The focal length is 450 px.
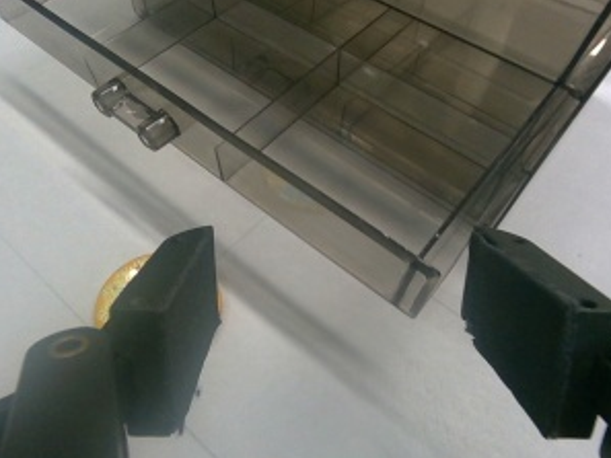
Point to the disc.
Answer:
(114, 284)

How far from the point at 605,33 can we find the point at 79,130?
0.210m

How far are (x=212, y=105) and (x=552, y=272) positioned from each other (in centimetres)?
18.9

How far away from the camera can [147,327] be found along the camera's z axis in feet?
0.221

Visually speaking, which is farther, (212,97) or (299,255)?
(212,97)

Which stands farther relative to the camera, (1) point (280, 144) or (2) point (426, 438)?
(1) point (280, 144)

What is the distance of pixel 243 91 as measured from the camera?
235 millimetres

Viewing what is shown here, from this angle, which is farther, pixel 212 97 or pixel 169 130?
pixel 212 97

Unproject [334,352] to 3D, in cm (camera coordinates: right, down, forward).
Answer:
(1.0, 4.4, 15.8)

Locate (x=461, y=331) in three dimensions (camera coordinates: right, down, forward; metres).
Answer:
(0.058, 0.038, 0.166)

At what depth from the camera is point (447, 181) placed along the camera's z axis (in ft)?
0.650

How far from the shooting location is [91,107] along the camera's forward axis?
0.726 ft

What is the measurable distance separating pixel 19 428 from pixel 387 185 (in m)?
0.174

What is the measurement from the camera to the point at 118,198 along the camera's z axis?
0.191 meters

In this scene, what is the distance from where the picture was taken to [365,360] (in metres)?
0.157

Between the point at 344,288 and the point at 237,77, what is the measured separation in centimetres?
13.3

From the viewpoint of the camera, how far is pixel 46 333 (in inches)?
6.12

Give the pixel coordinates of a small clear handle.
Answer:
[134,113]

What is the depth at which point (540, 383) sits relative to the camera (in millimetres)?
73
